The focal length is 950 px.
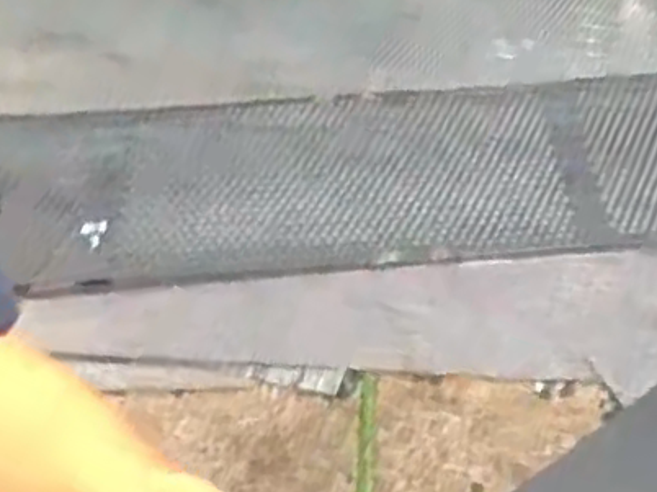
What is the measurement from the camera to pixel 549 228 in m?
1.90

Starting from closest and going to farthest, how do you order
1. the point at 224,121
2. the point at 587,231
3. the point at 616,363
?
1. the point at 616,363
2. the point at 587,231
3. the point at 224,121

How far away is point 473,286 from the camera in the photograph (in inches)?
69.89

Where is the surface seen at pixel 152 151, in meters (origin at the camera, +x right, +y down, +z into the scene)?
(-0.366, -0.199, 2.037)

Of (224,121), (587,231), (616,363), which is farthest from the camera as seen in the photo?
(224,121)

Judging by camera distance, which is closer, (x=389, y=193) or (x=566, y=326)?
(x=566, y=326)

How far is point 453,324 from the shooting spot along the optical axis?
1.75 meters

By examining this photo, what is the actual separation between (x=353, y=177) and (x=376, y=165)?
0.10 metres

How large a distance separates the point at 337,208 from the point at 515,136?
436 millimetres

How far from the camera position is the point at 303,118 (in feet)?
6.69

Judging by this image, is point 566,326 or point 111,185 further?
point 111,185

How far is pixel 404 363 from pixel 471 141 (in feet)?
1.88

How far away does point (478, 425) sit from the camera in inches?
63.73

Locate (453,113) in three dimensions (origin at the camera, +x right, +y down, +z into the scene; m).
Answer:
(0.277, -0.293, 2.076)

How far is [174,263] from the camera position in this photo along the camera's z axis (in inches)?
74.63

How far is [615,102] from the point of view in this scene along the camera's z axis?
2009 millimetres

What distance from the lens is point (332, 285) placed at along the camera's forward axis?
1814mm

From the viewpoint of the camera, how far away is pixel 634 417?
5.182 ft

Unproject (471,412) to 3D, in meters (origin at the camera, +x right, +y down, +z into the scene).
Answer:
(0.249, 0.290, 1.628)

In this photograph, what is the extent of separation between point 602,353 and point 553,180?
0.45 meters

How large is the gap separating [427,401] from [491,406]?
0.11 meters

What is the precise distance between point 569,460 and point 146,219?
3.093 feet
